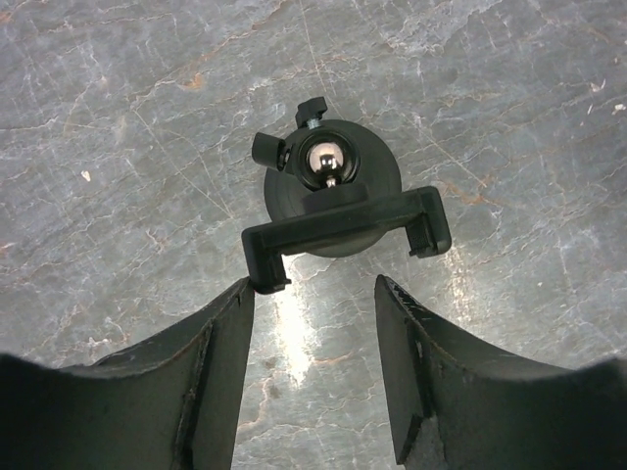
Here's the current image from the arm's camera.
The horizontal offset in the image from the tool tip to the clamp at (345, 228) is 0.011 metres to the right.
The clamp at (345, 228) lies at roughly 0.134 metres from the camera.
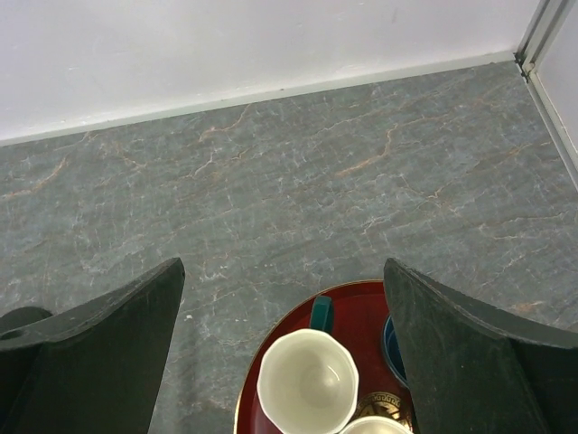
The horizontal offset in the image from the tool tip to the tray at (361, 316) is 0.088 metres to the right.
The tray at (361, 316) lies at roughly 0.404 metres from the camera.
